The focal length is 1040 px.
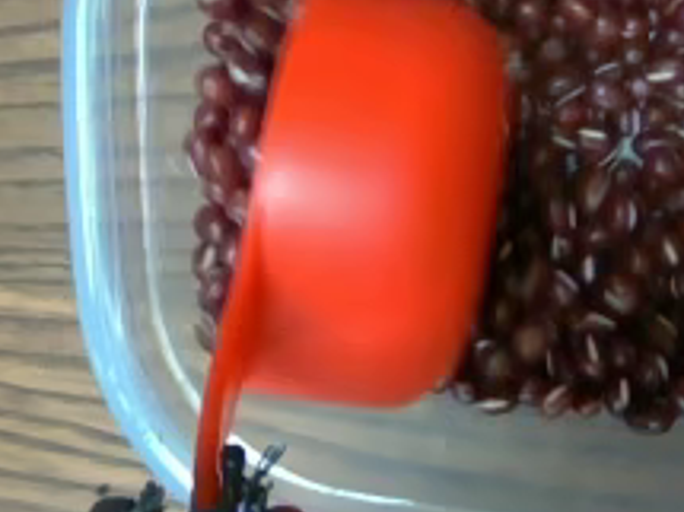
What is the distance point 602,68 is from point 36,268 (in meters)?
0.134

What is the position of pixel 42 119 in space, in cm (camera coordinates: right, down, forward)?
(-6.7, -3.1, 22.5)

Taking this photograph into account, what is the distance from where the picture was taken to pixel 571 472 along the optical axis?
0.209 m

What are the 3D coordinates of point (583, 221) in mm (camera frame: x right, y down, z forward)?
(38, -6, 169)

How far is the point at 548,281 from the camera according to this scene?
6.74 inches

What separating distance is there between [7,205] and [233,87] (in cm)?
9.1

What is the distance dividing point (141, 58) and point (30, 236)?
0.095 m

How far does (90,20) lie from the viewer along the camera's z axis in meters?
0.138

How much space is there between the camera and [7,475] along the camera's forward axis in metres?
0.244

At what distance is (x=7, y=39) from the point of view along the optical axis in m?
0.223

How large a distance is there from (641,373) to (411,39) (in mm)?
68

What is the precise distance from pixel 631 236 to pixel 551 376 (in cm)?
2.6

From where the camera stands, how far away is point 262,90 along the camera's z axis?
16.3 cm

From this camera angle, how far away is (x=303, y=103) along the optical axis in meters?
0.130

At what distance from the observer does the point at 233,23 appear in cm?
16.3

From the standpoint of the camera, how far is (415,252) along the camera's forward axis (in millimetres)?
134

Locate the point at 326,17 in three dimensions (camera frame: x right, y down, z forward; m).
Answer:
(-0.002, -0.032, 0.137)

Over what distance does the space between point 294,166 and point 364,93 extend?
0.014 metres
